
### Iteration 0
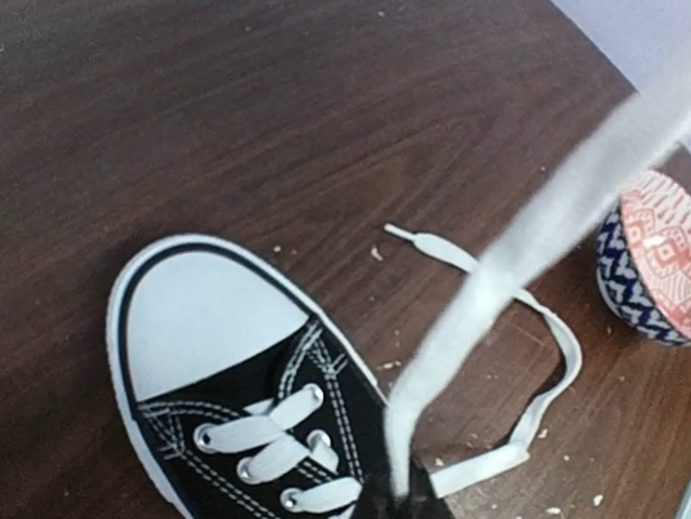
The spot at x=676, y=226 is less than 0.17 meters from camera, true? No
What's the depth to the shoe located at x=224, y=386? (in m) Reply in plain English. Measured from the camera, the shoe located at x=224, y=386 is 0.156 meters away.
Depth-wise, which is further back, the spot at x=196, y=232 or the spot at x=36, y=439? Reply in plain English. For the spot at x=196, y=232 versus the spot at x=36, y=439, the deeper object is the spot at x=196, y=232.
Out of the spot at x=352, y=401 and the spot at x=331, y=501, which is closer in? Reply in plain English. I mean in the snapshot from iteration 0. Depth-wise, of the spot at x=352, y=401 and the spot at x=331, y=501, the nearer is the spot at x=331, y=501.
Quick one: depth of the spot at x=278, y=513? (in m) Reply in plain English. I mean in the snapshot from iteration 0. Seen from the camera, the spot at x=278, y=513 lies at a depth of 0.146 meters.

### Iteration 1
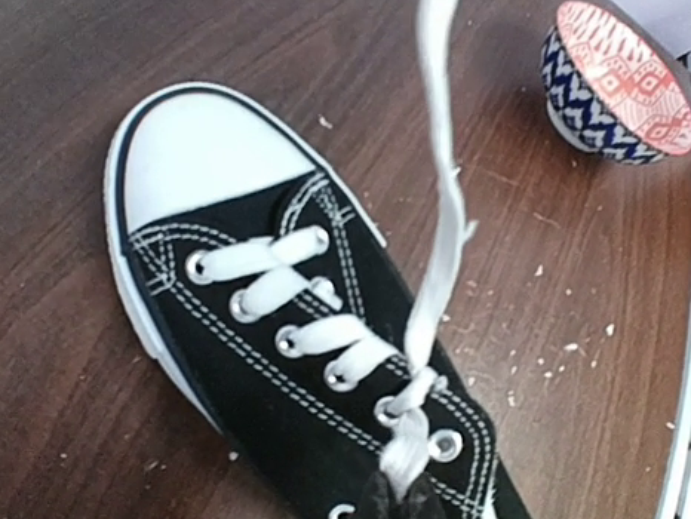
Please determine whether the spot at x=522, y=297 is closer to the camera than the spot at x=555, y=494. No
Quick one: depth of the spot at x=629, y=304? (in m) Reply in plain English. The spot at x=629, y=304 has a depth from the camera of 0.248 meters.
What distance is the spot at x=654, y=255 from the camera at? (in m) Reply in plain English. Judging by eye, the spot at x=654, y=255 is 0.273 meters from the camera.
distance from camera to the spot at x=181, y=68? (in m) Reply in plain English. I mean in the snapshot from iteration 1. From where the picture was taken, the spot at x=181, y=68 is about 0.211 meters away.

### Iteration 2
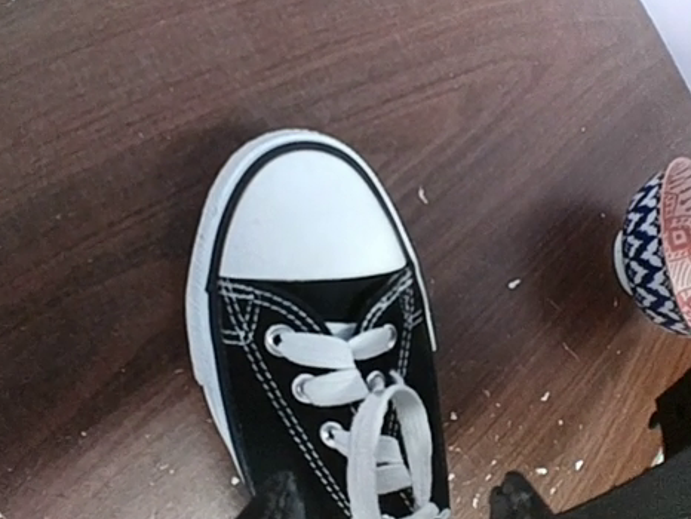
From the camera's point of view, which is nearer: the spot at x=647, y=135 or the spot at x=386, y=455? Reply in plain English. Comparing the spot at x=647, y=135 and the spot at x=386, y=455, the smaller distance from the camera belongs to the spot at x=386, y=455.

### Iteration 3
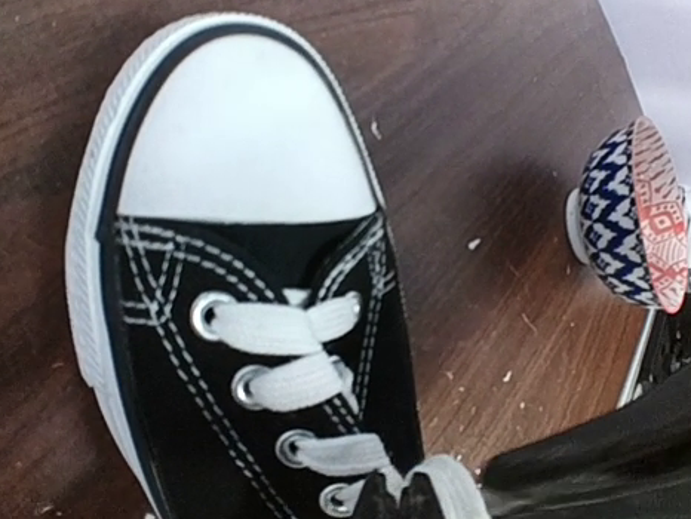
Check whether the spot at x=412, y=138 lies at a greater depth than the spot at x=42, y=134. Yes
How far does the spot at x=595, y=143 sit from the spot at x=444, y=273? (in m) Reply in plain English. Taking depth into account, the spot at x=444, y=273 and the spot at x=595, y=143 are 0.215 meters apart.
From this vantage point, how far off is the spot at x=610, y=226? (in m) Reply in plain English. The camera is separated from the spot at x=610, y=226 by 0.225 meters.
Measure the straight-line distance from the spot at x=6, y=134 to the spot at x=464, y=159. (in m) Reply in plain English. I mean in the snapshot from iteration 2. A string stretched from the spot at x=6, y=134 to the spot at x=464, y=159 would measure 0.209 meters.
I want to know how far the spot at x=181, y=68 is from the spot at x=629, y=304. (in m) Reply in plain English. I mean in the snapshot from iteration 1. The Euclidean distance from the spot at x=181, y=68 to the spot at x=629, y=304 measures 0.264 meters.
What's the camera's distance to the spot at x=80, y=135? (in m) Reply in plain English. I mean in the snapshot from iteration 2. In camera coordinates, the spot at x=80, y=135 has a depth of 0.166 meters.
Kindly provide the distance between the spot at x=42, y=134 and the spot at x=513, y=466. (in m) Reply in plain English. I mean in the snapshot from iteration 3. The Euclidean distance from the spot at x=42, y=134 to the spot at x=513, y=466 measures 0.133 meters.
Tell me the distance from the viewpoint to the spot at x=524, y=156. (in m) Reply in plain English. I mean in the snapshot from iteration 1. Judging by eye, the spot at x=524, y=156 is 0.264 meters from the camera.
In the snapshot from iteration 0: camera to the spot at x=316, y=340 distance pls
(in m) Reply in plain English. The camera sees the spot at x=316, y=340 at a depth of 0.180 meters.
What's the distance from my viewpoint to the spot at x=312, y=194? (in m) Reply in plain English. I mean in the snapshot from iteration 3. The spot at x=312, y=194 is at a depth of 0.113 meters.
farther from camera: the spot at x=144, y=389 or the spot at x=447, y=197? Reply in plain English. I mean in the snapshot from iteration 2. Measured from the camera, the farther of the spot at x=144, y=389 and the spot at x=447, y=197 is the spot at x=447, y=197.
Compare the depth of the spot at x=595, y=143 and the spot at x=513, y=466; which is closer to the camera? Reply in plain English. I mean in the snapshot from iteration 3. Between the spot at x=595, y=143 and the spot at x=513, y=466, the one more in the foreground is the spot at x=513, y=466.
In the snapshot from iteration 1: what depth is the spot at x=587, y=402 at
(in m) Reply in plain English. The image puts the spot at x=587, y=402 at a depth of 0.212 meters.
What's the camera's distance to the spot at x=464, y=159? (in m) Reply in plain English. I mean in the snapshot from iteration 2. The z-distance from the camera to the spot at x=464, y=159 is 0.246 meters.
